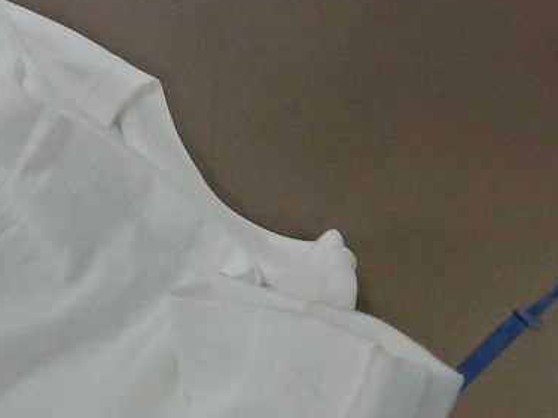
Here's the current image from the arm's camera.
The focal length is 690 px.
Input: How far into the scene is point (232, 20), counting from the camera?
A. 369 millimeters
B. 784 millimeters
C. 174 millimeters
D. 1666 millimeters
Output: A
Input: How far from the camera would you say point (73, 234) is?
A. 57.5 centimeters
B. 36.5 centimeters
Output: B
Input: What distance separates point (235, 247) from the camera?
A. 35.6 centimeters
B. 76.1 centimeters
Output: A
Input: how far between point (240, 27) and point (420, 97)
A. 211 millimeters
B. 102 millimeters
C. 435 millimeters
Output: B
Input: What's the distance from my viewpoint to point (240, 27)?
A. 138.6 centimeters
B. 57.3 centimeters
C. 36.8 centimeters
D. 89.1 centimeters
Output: C
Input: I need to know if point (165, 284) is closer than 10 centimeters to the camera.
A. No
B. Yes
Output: A
